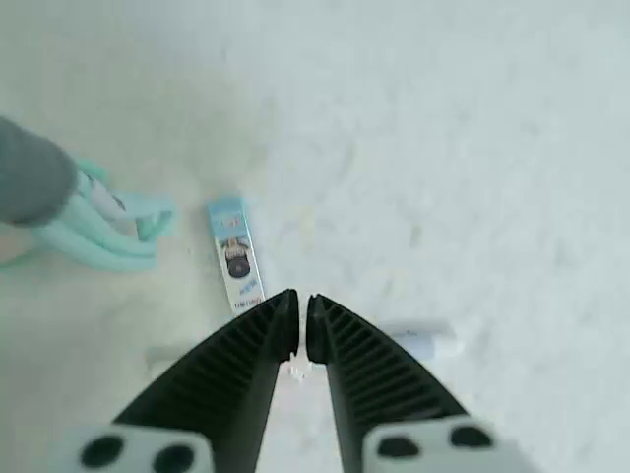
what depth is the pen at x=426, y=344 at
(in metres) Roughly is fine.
approximately 0.21 m
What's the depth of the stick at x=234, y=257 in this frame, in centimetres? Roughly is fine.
approximately 21 cm
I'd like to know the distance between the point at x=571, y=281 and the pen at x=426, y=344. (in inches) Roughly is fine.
approximately 3 in
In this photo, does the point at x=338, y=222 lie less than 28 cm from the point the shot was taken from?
yes
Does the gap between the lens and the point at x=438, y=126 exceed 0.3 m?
no
